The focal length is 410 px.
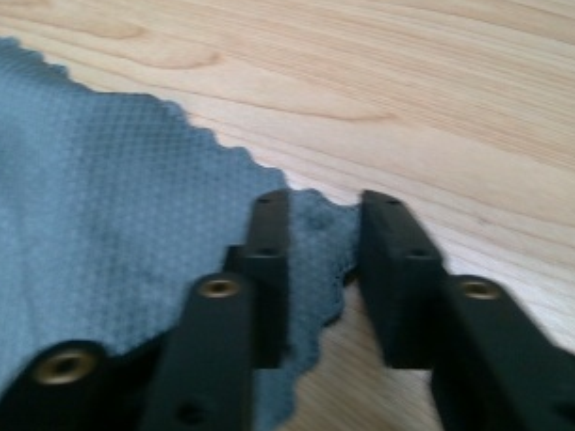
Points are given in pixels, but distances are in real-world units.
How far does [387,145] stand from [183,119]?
2.50 inches

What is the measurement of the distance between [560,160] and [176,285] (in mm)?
116

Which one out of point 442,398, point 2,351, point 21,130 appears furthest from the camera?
point 21,130

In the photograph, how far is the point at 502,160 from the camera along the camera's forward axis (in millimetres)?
123

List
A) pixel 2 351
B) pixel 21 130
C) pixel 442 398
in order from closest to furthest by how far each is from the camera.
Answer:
1. pixel 442 398
2. pixel 2 351
3. pixel 21 130

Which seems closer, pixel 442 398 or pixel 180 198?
pixel 442 398

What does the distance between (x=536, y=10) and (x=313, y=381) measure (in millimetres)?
153

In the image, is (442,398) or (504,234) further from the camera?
(504,234)

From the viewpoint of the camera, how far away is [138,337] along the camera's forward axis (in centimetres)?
9.2

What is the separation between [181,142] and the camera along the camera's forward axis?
11.9cm

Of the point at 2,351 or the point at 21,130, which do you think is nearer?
the point at 2,351

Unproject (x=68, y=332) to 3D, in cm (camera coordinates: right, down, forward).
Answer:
(-4.9, 2.6, 9.2)

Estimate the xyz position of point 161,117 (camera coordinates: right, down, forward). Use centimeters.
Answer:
(-3.8, -2.9, 12.3)

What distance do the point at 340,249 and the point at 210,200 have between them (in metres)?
0.036

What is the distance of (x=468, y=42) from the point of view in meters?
0.144

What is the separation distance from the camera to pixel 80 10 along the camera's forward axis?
161 mm

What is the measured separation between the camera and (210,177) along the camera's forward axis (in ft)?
0.367

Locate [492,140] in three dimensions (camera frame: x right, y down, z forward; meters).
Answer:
(0.064, -0.023, 0.126)

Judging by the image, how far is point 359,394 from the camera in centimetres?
9.8

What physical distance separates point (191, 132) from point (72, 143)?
0.032 m

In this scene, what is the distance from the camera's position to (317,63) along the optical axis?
143 mm

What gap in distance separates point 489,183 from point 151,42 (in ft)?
0.415

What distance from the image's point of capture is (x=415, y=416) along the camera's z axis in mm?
95
